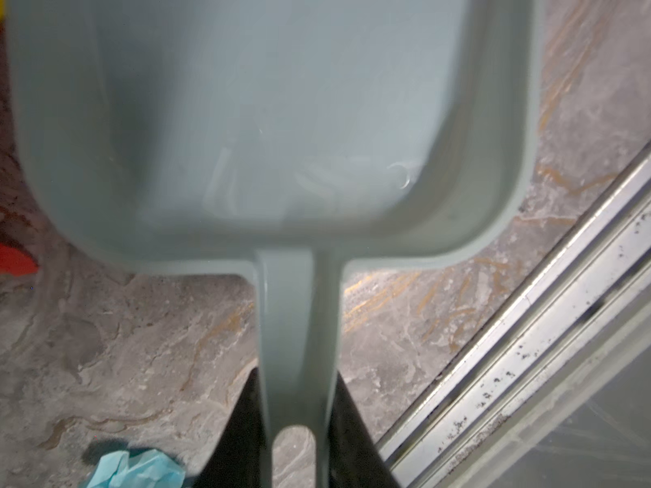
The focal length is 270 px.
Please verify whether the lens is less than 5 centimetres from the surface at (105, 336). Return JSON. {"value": false}
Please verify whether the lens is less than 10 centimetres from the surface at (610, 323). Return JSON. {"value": false}
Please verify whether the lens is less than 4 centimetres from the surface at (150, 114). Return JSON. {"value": false}
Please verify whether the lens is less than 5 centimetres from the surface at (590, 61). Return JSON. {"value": false}
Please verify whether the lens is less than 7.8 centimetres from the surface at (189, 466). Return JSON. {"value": false}
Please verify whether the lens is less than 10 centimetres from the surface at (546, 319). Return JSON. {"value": false}
